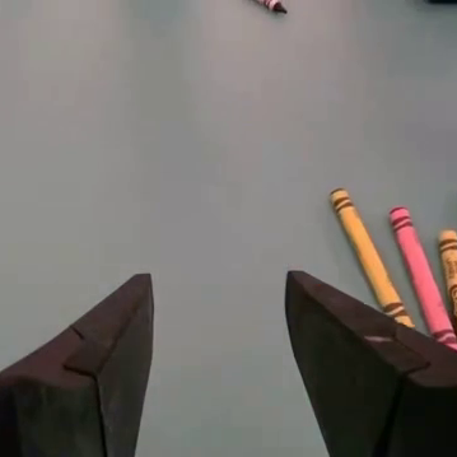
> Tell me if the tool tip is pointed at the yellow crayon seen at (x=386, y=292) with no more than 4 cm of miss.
No
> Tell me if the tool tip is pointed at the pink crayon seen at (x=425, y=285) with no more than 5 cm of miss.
No
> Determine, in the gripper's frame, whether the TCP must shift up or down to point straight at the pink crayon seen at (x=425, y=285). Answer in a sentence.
In the gripper's own frame, the vertical direction toward the pink crayon seen at (x=425, y=285) is down.
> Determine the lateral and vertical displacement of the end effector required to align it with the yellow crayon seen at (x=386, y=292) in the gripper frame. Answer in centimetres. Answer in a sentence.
Shift 8.2 cm to the right and 3.7 cm down.
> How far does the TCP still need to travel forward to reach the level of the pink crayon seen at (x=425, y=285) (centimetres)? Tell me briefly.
Approximately 7.1 cm.
